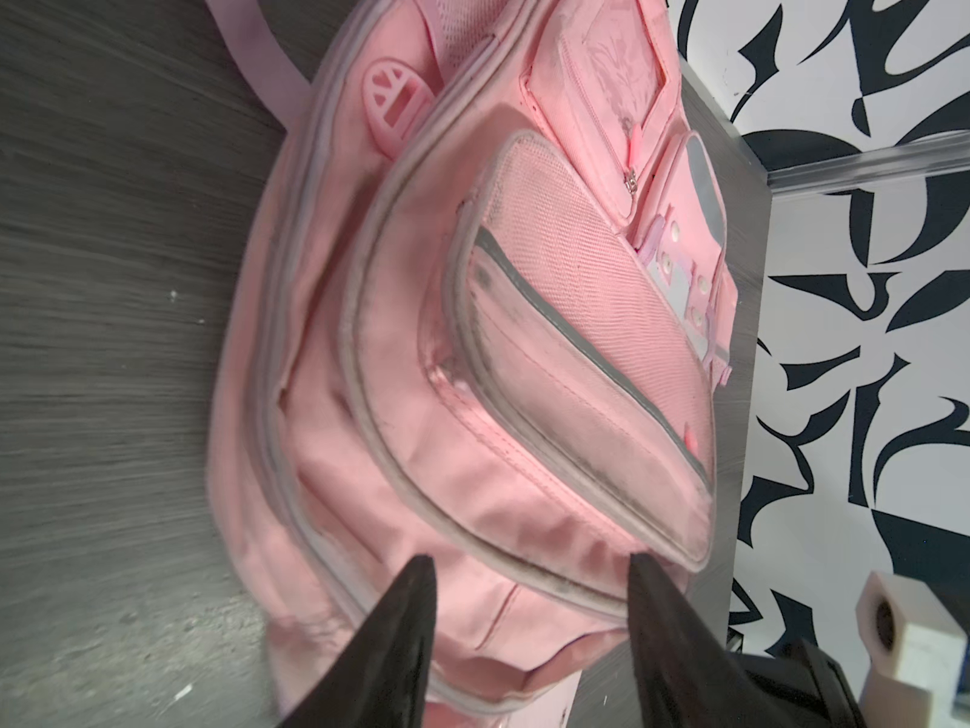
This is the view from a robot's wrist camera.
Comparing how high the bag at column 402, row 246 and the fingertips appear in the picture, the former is higher.
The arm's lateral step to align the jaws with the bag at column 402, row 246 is 4.4cm to the left.
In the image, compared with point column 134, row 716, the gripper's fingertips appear higher.
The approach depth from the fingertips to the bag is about 9.2cm.
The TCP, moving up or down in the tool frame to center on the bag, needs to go 5.2cm up.
